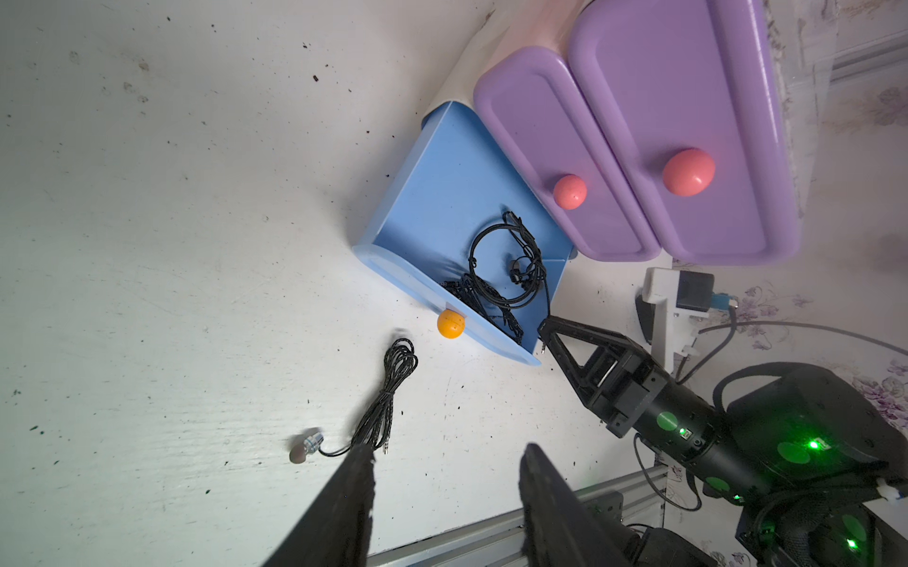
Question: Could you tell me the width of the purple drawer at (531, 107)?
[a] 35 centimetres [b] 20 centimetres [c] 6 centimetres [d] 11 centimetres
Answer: c

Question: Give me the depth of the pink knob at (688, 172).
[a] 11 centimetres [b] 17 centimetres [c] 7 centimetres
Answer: b

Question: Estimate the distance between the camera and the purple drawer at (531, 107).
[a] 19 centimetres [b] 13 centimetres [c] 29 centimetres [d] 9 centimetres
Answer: a

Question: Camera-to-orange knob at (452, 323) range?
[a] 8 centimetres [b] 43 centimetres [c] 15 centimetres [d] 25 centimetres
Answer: d

